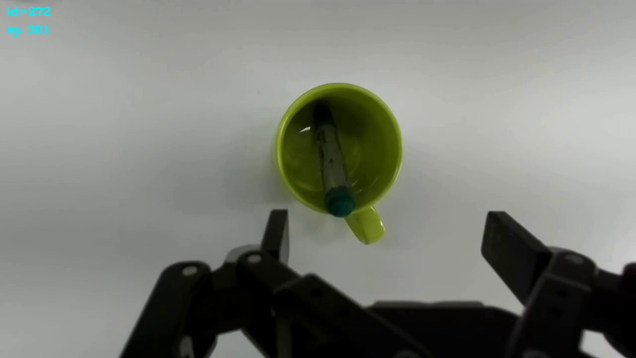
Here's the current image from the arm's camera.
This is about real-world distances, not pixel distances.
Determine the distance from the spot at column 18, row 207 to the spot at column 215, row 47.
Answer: 20.5 cm
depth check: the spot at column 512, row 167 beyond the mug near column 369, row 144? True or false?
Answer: true
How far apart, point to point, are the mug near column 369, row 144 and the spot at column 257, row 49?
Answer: 12.7 cm
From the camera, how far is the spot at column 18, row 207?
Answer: 29.5 cm
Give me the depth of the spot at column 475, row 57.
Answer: 34.6 cm
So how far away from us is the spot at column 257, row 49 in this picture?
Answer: 31.4 cm
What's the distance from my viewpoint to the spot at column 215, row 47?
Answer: 30.9 cm
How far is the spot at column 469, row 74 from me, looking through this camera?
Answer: 34.7 cm
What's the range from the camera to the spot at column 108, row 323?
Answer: 31.3 cm
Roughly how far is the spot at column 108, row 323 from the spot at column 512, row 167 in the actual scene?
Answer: 39.9 cm
